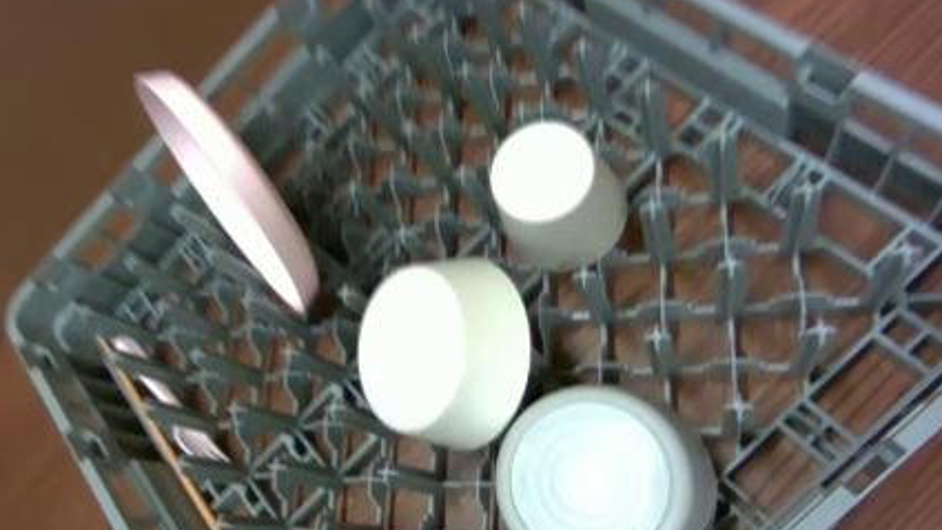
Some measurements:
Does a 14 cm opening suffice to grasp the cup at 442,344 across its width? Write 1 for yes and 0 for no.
1

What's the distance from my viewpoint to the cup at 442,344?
39.6 cm from the camera.

